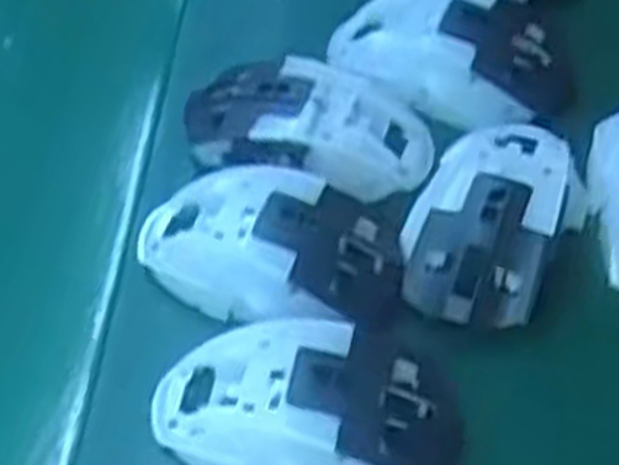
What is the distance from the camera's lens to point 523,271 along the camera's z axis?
0.45 meters

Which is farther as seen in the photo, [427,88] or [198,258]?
[427,88]

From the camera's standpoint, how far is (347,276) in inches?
18.06

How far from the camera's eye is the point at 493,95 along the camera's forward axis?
519 mm

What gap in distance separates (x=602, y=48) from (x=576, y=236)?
19.5cm

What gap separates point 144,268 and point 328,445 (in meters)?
0.13

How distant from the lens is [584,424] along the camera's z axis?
1.435 feet

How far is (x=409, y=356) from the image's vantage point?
435 millimetres

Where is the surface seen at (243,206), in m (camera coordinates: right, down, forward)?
(-0.028, -0.011, 0.472)

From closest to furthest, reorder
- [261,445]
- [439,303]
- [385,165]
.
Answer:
[261,445]
[439,303]
[385,165]

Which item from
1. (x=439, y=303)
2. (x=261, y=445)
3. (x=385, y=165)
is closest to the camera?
(x=261, y=445)

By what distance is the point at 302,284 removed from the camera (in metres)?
0.44

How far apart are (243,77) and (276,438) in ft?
0.65

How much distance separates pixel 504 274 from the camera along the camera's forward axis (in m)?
0.45

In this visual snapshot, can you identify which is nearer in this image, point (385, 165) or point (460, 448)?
point (460, 448)

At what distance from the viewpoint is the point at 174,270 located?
476 mm

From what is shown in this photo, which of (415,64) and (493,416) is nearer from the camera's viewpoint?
(493,416)

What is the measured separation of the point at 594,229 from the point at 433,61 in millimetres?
112

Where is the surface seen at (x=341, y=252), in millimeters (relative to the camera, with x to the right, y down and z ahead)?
(14, 9, 464)

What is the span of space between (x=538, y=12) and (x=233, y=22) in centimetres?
19.4

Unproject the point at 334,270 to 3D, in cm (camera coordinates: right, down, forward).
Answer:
(1.0, 1.6, 45.7)

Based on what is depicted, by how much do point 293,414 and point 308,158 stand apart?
139 millimetres

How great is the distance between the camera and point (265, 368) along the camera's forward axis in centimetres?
42.1
